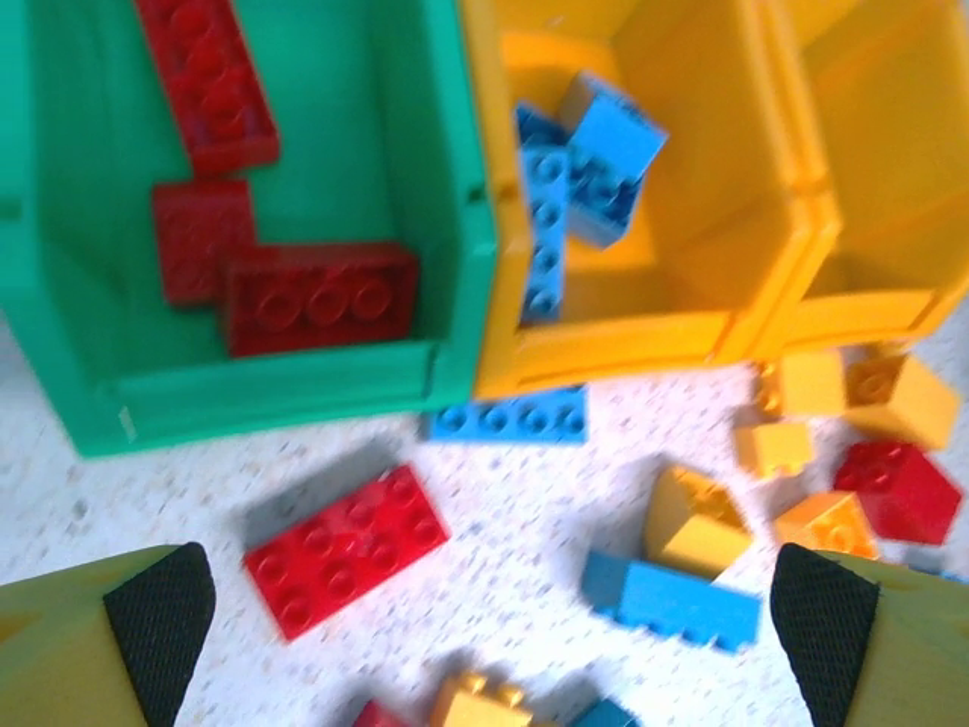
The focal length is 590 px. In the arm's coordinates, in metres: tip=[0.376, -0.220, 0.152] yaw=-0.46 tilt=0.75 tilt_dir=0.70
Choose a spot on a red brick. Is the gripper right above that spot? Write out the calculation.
Red brick: pixel (345, 549)
Going straight down, the gripper lands at: (374, 528)
Offset right in the picture ≈ -0.009 m
Offset up in the picture ≈ -0.007 m
Picture right, in the arm's axes = (cos(yaw), sin(yaw)) = (cos(-0.46), sin(-0.46)) = (0.896, -0.444)
Picture up, in the arm's axes = (-sin(yaw), cos(yaw)) = (0.444, 0.896)
Move = offset right * picture right + offset up * picture up = -0.009 * (0.896, -0.444) + (-0.007) * (0.444, 0.896) = (-0.011, -0.002) m
New position = tip + move = (0.376, -0.220) + (-0.011, -0.002) = (0.365, -0.222) m
Length of the move = sqrt((-0.011)^2 + (-0.002)^2) = 0.011 m
Lined up (within 0.02 m)? 0.011 < 0.02, so yes
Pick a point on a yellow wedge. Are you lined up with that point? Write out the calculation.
Yellow wedge: pixel (691, 520)
Going straight down, the gripper lands at: (374, 528)
Offset right in the picture ≈ 0.122 m
Offset up in the picture ≈ 0.001 m
Picture right, in the arm's axes = (cos(yaw), sin(yaw)) = (cos(-0.46), sin(-0.46)) = (0.896, -0.444)
Picture up, in the arm's axes = (-sin(yaw), cos(yaw)) = (0.444, 0.896)
Move = offset right * picture right + offset up * picture up = 0.122 * (0.896, -0.444) + 0.001 * (0.444, 0.896) = (0.110, -0.053) m
New position = tip + move = (0.376, -0.220) + (0.110, -0.053) = (0.486, -0.273) m
Length of the move = sqrt(0.110^2 + (-0.053)^2) = 0.122 m
Lined up (within 0.02 m)? 0.122 >= 0.02, so no
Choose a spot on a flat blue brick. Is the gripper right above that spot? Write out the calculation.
Flat blue brick: pixel (509, 414)
Going straight down, the gripper lands at: (374, 528)
Offset right in the picture ≈ 0.049 m
Offset up in the picture ≈ 0.041 m
Picture right, in the arm's axes = (cos(yaw), sin(yaw)) = (cos(-0.46), sin(-0.46)) = (0.896, -0.444)
Picture up, in the arm's axes = (-sin(yaw), cos(yaw)) = (0.444, 0.896)
Move = offset right * picture right + offset up * picture up = 0.049 * (0.896, -0.444) + 0.041 * (0.444, 0.896) = (0.062, 0.015) m
New position = tip + move = (0.376, -0.220) + (0.062, 0.015) = (0.438, -0.205) m
Length of the move = sqrt(0.062^2 + 0.015^2) = 0.064 m
Lined up (within 0.02 m)? 0.064 >= 0.02, so no
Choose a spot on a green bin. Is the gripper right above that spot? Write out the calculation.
Green bin: pixel (271, 397)
Going straight down, the gripper lands at: (374, 528)
Offset right in the picture ≈ -0.036 m
Offset up in the picture ≈ 0.040 m
Picture right, in the arm's axes = (cos(yaw), sin(yaw)) = (cos(-0.46), sin(-0.46)) = (0.896, -0.444)
Picture up, in the arm's axes = (-sin(yaw), cos(yaw)) = (0.444, 0.896)
Move = offset right * picture right + offset up * picture up = -0.036 * (0.896, -0.444) + 0.040 * (0.444, 0.896) = (-0.014, 0.052) m
New position = tip + move = (0.376, -0.220) + (-0.014, 0.052) = (0.362, -0.168) m
Length of the move = sqrt((-0.014)^2 + 0.052^2) = 0.054 m
Lined up (within 0.02 m)? 0.054 >= 0.02, so no
